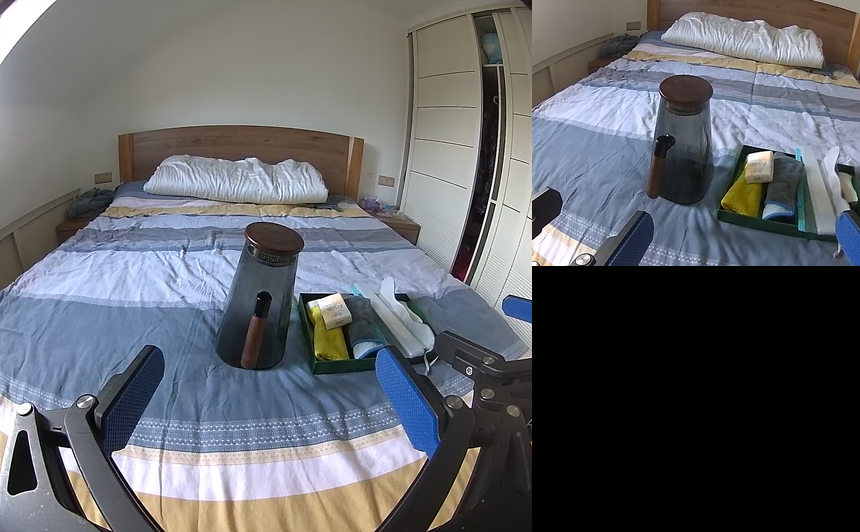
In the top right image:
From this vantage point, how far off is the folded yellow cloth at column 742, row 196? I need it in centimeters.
41.0 centimeters.

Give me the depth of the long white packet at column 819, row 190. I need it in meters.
0.392 meters.

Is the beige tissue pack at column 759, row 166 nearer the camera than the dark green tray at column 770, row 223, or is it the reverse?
The dark green tray.

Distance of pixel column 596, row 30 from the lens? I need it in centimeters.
179.0 centimeters.

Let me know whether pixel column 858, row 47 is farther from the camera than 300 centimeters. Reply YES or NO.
NO.

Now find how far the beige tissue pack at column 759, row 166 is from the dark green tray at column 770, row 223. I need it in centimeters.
11.7 centimeters.

